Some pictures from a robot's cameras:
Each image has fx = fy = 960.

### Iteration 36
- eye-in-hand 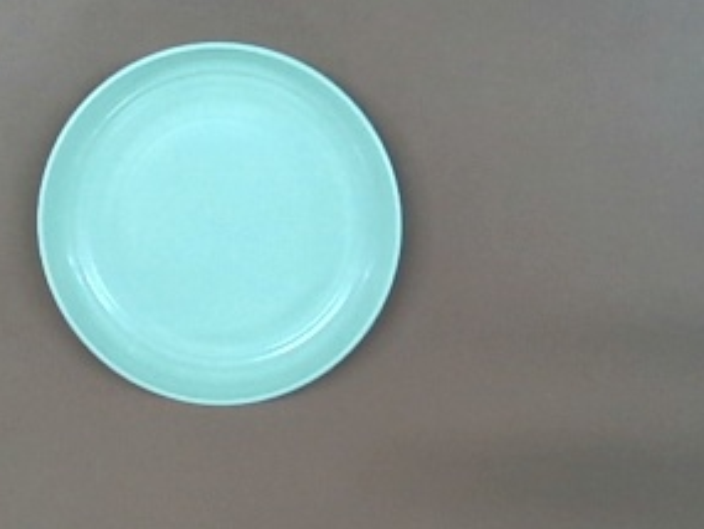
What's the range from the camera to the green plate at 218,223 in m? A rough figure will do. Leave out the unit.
0.54


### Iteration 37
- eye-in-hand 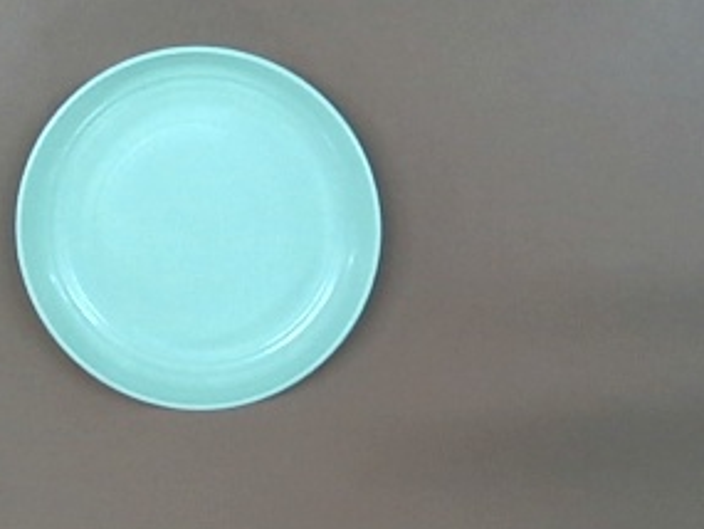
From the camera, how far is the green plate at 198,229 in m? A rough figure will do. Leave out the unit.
0.54


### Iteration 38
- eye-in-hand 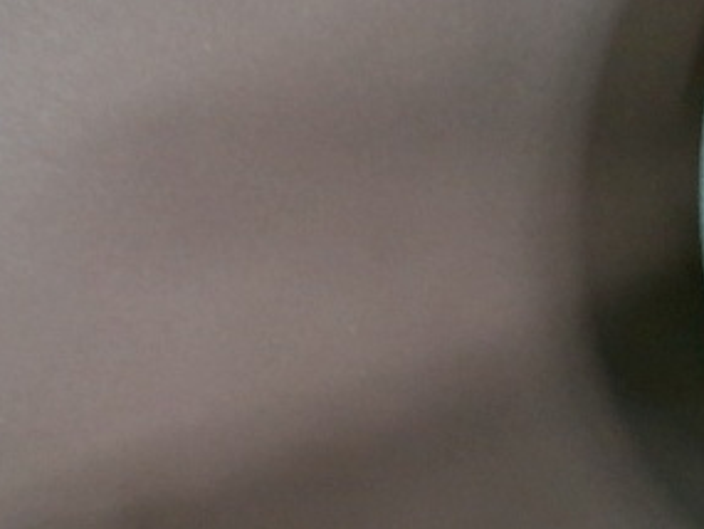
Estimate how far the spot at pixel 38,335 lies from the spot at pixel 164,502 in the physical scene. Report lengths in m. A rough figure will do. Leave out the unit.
0.04

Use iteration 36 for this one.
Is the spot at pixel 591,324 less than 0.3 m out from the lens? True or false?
False

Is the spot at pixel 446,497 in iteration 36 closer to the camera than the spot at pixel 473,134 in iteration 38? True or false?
False

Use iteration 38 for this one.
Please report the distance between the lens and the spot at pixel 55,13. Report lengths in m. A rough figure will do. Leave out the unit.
0.17

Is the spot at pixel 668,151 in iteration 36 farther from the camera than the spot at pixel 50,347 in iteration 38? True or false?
True

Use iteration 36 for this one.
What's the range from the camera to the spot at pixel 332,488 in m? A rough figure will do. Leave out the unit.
0.57

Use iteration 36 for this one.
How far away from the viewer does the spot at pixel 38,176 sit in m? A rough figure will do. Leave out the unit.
0.53

